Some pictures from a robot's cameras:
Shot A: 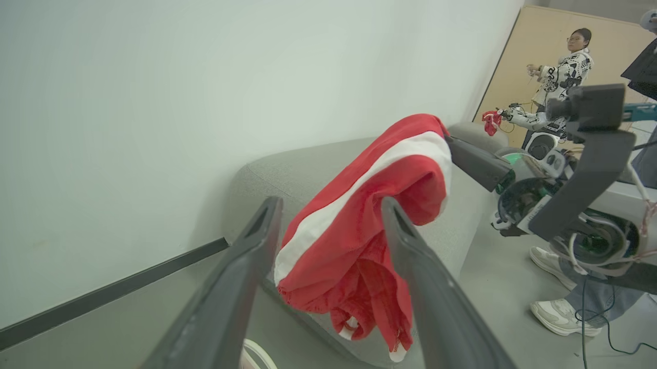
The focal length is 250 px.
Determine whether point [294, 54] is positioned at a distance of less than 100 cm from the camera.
Yes.
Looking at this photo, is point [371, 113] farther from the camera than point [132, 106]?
Yes.
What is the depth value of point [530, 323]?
84.4 cm.
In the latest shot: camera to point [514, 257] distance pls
122.6 cm.
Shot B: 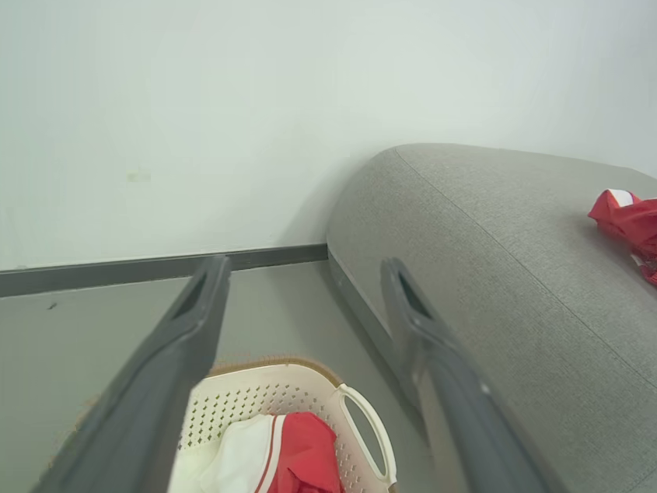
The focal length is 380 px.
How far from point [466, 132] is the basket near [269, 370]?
59.7 cm.
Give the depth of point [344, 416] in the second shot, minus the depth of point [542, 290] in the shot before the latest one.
-58.8 cm.
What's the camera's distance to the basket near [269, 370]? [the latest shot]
45.6 cm.
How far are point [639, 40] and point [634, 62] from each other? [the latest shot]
5.6 cm.
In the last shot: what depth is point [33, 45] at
36.6 cm.
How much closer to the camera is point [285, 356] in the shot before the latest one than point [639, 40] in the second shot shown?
22.2 cm.
